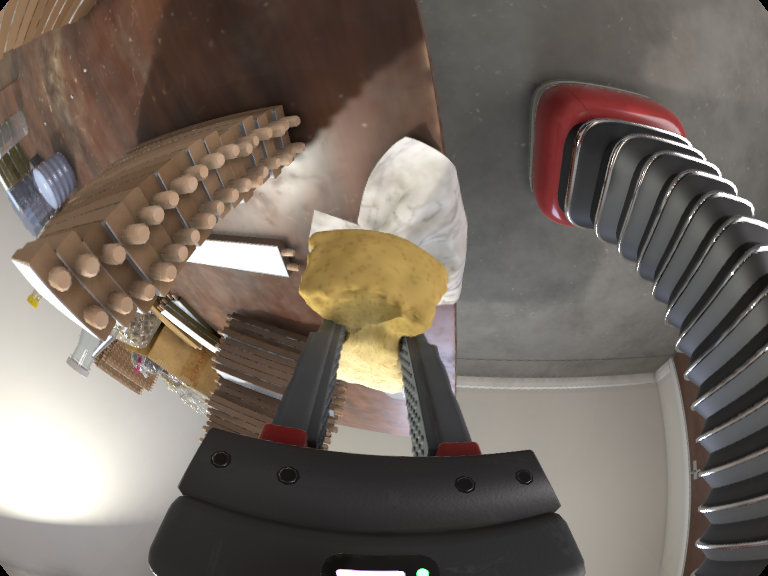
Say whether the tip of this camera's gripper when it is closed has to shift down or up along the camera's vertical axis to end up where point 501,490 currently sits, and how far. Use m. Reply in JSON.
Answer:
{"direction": "down", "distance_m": 0.024}

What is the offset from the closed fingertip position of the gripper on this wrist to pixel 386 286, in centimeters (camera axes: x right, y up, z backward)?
(0.8, 2.0, 4.5)

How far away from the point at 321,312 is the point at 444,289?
0.06 meters

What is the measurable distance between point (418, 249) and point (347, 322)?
51mm

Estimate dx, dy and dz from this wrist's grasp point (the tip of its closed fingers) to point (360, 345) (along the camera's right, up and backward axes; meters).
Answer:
(-0.006, -0.012, 0.012)

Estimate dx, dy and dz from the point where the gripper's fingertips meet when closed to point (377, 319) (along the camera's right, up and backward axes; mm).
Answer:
(4, 5, 34)

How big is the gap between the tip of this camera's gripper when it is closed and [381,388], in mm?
76

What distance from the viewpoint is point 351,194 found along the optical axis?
0.734 feet

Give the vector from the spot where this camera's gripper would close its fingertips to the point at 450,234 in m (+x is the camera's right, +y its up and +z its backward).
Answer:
(0.062, 0.064, -0.063)

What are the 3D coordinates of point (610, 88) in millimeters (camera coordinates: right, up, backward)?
(659, 580, -494)

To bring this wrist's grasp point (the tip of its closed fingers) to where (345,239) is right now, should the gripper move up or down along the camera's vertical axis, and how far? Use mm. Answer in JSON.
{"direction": "up", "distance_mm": 43}

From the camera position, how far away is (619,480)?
4.268 ft

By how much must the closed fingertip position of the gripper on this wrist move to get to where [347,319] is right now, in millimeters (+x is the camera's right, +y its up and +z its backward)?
(-11, 4, 31)

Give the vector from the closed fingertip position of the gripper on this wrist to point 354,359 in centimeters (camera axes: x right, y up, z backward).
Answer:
(-1.2, -2.5, -0.7)

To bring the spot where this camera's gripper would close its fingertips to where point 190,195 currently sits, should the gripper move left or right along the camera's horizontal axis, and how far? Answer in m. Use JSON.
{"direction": "left", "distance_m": 0.091}

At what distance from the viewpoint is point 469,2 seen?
492 mm

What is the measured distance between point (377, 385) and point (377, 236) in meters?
0.12

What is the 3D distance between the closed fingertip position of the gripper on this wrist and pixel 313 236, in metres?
0.06

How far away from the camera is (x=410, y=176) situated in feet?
0.66

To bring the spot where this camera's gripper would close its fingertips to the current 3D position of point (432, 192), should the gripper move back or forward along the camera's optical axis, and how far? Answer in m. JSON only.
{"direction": "forward", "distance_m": 0.033}
